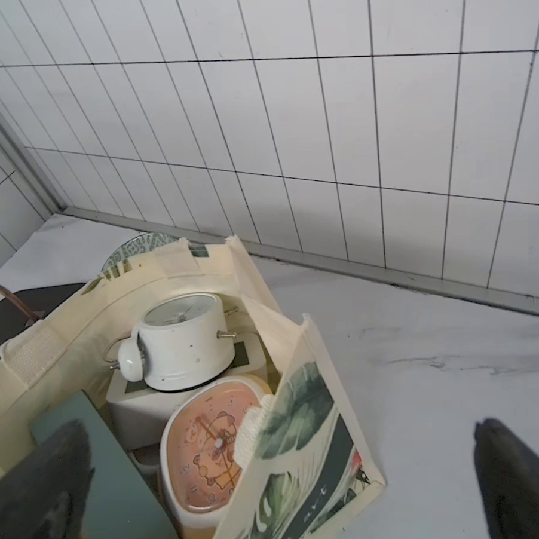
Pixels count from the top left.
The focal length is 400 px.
If you measured straight from the white alarm clock at pixel (176, 350) to the canvas bag at pixel (312, 477) with a ruler, what would you get? In centimetres, please.
=> Approximately 13.6 centimeters
Could you check which is nearer to the camera, the canvas bag at pixel (312, 477) or the white alarm clock at pixel (176, 350)?
=> The canvas bag
In this image, is the white alarm clock at pixel (176, 350) narrower than 20 centimeters?
=> Yes
